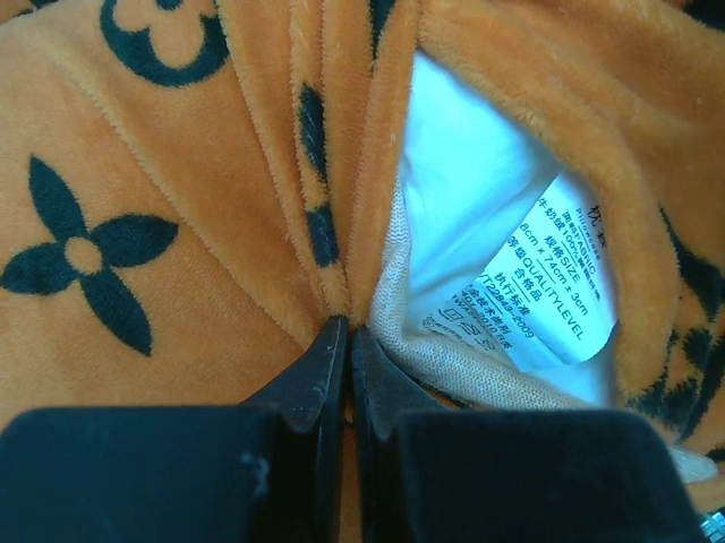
[request] In this picture, how far from the camera is point (189,351)? Use a full sentence.
[reply] Point (189,351) lies at roughly 13.0 cm from the camera.
[request] Camera distance of point (150,114)? Use a full sentence.
[reply] From where the picture was taken, point (150,114) is about 12.6 cm away.
[request] Where along the depth axis is point (148,58), counting from the camera? Use a full sentence.
[reply] As far as I can tell, point (148,58) is 12.7 cm from the camera.
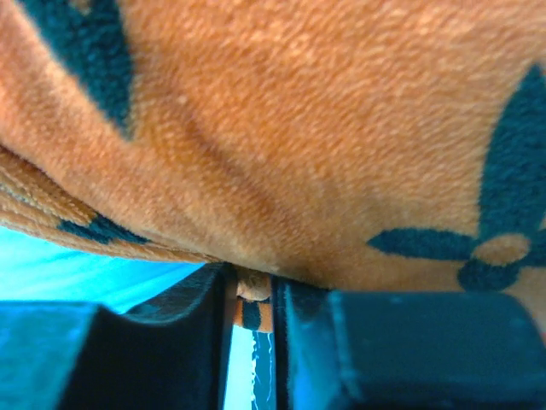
[request] In this picture, how far from the camera is point (513,387)? Use a full sentence.
[reply] Point (513,387) lies at roughly 2.9 cm from the camera.
[request] Camera distance of point (77,95)? Use a full sentence.
[reply] From where the picture was taken, point (77,95) is about 7.9 cm away.
[request] Where along the depth axis is point (203,210), counting from the camera? Use a full sentence.
[reply] As far as I can tell, point (203,210) is 9.5 cm from the camera.
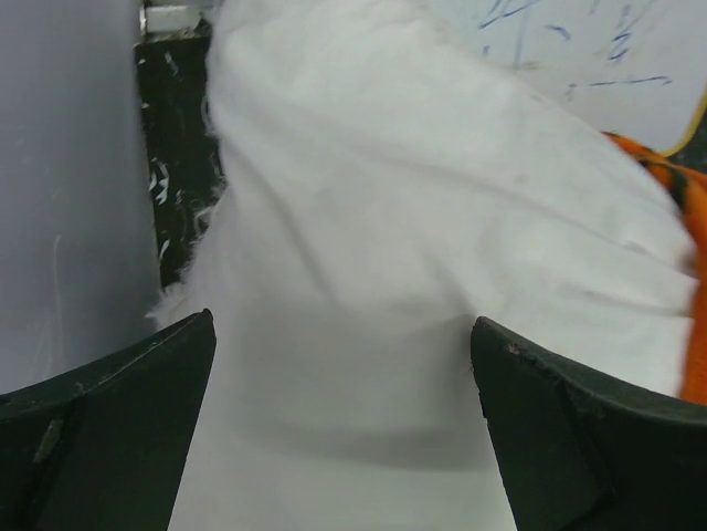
[request] In this picture, how far from the camera is point (178,210)? Use a full sentence.
[reply] Point (178,210) lies at roughly 37.9 cm from the camera.
[request] Camera distance of point (489,407)? Use a full sentence.
[reply] From where the picture was taken, point (489,407) is about 13.0 cm away.
[request] Where along the depth axis is point (567,105), counting from the camera? Use a full sentence.
[reply] As far as I can tell, point (567,105) is 33.3 cm from the camera.
